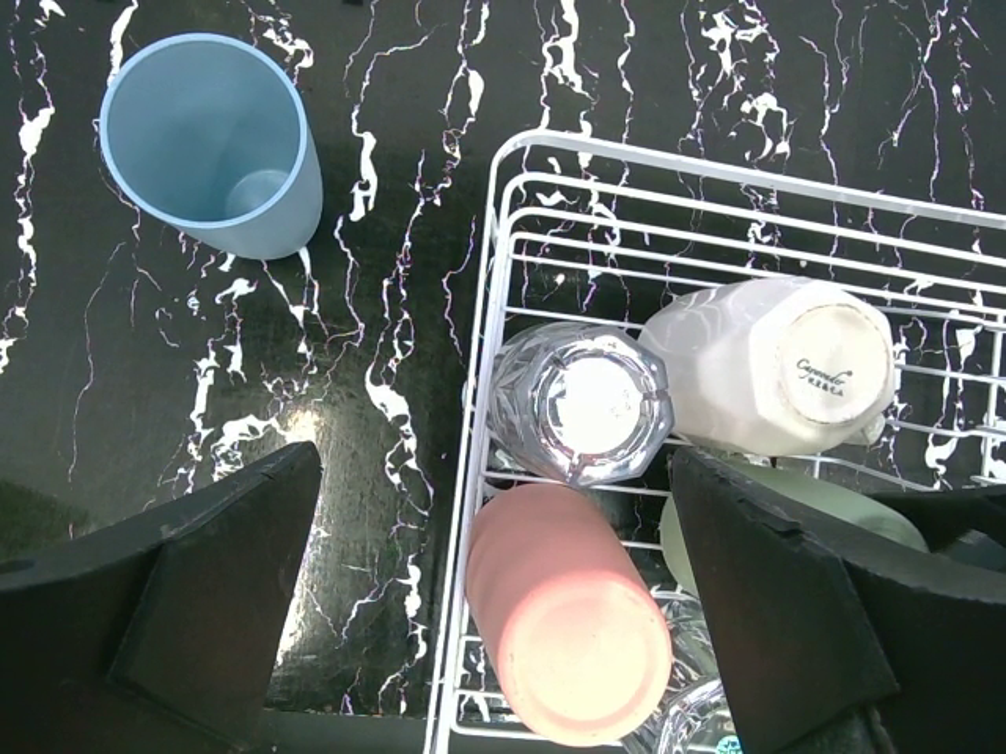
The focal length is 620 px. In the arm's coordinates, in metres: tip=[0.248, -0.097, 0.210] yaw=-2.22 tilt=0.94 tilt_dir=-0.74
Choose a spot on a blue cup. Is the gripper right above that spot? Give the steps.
Blue cup: at (208, 145)
Where the gripper would land: (455, 439)
Gap right in the picture ≈ -0.127 m
Gap up in the picture ≈ 0.142 m
Picture right, in the arm's axes = (cos(yaw), sin(yaw)) = (cos(-2.22), sin(-2.22)) = (-0.605, -0.797)
Picture up, in the arm's axes = (-sin(yaw), cos(yaw)) = (0.797, -0.605)
Move = gap right * picture right + gap up * picture up = -0.127 * (-0.605, -0.797) + 0.142 * (0.797, -0.605) = (0.190, 0.015) m
Goal = tip + move = (0.248, -0.097) + (0.190, 0.015) = (0.438, -0.082) m
Distance to move = sqrt(0.190^2 + 0.015^2) = 0.191 m
Lined up (within 0.02 m)? 0.191 >= 0.02, so no
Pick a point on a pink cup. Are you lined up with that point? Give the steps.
Pink cup: at (571, 624)
Where the gripper would land: (455, 439)
Gap right in the picture ≈ 0.032 m
Gap up in the picture ≈ -0.057 m
Picture right, in the arm's axes = (cos(yaw), sin(yaw)) = (cos(-2.22), sin(-2.22)) = (-0.605, -0.797)
Picture up, in the arm's axes = (-sin(yaw), cos(yaw)) = (0.797, -0.605)
Move = gap right * picture right + gap up * picture up = 0.032 * (-0.605, -0.797) + (-0.057) * (0.797, -0.605) = (-0.065, 0.009) m
Goal = tip + move = (0.248, -0.097) + (-0.065, 0.009) = (0.183, -0.088) m
Distance to move = sqrt((-0.065)^2 + 0.009^2) = 0.066 m
Lined up (within 0.02 m)? 0.066 >= 0.02, so no
